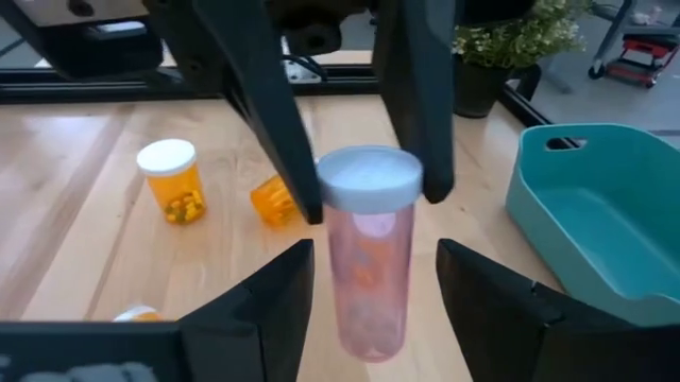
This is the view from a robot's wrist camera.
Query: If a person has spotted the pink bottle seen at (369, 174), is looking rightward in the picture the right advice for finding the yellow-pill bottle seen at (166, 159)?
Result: No
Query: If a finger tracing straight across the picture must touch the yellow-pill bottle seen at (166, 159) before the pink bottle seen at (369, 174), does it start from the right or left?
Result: Left
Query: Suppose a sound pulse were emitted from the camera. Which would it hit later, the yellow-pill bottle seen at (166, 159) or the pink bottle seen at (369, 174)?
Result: The yellow-pill bottle
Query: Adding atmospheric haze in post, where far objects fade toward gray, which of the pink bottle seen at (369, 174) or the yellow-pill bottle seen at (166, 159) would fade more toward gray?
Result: The yellow-pill bottle
